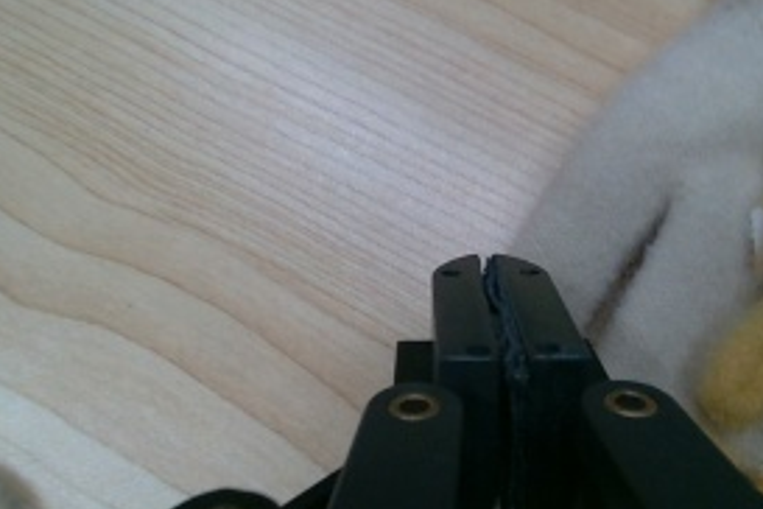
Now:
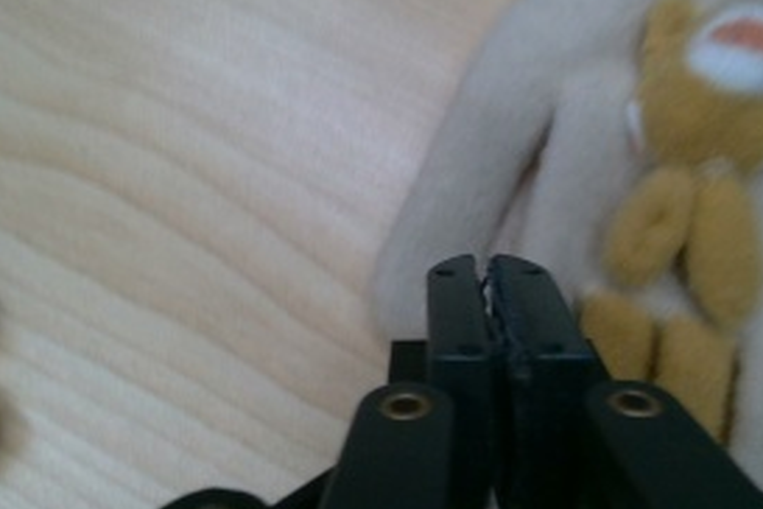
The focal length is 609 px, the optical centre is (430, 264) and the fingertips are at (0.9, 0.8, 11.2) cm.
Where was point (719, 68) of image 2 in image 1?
out of view
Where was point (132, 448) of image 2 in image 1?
out of view
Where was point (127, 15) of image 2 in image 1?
[178, 140]
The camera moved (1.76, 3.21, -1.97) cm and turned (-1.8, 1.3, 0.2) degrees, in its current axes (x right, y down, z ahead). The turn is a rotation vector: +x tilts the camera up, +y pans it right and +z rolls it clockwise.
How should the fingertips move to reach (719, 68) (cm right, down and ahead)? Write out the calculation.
Same point in image 1: out of view, so can't triangulate
Depth by eye ≈ 13.6 cm
Right of the camera = (x - centre x) · depth / focal length = (719 - 430) · 13.6 / 609 = 6.5 cm
Down from the camera = (y - centre y) · depth / focal length = (68 - 264) · 13.6 / 609 = -4.4 cm
From the fingertips = (right, down, depth) - fingertips = (6.5, -4.4, 13.6) - (0.9, 0.8, 11.2) = (5.6, -5.2, 2.4) cm
Between the fingers? no
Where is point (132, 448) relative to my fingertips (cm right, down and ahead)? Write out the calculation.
Same point in image 1: out of view, so can't triangulate
Depth by eye ≈ 12.5 cm
Right of the camera = (x - centre x) · depth / focal length = (132 - 430) · 12.5 / 609 = -6.1 cm
Down from the camera = (y - centre y) · depth / focal length = (448 - 264) · 12.5 / 609 = 3.8 cm
From the fingertips = (right, down, depth) - fingertips = (-6.1, 3.8, 12.5) - (0.9, 0.8, 11.2) = (-7.0, 3.0, 1.3) cm
Between the fingers? no
